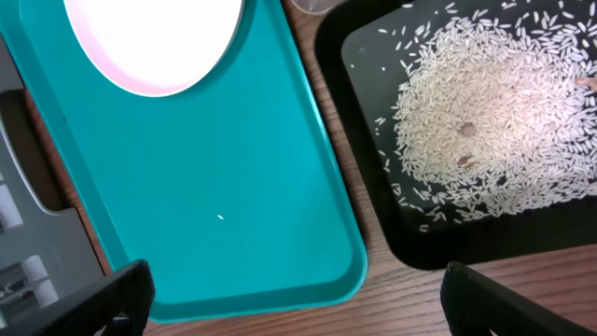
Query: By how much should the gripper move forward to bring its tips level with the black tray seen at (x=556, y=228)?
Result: Roughly 0.091m ahead of the tips.
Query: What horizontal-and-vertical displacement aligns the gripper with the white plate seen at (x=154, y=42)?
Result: Correction is 0.131m to the left and 0.060m up.
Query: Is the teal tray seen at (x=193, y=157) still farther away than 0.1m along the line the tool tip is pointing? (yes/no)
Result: Yes.
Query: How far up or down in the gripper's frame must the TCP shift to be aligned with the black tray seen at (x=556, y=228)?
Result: You'd move 0.047m down.
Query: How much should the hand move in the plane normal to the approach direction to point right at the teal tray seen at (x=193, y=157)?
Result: It's 0.102m to the left and 0.044m down.
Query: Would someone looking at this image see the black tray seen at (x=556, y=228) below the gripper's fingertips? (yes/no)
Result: No.
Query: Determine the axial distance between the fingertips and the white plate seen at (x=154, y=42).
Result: The white plate seen at (x=154, y=42): 0.225m.
